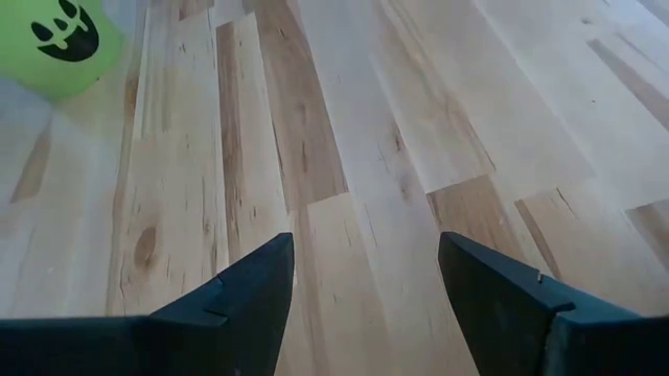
Q1. Please tell me if, in the camera image, the end effector must shift up or down to be aimed at the lime green bucket at x=63, y=38.
A1. up

Q2. With 20in more along my pointing direction, would I still be short of the lime green bucket at x=63, y=38? (Y/N)
A2. N

Q3. So is the lime green bucket at x=63, y=38 left of the fingers, or right of them?
A3. left

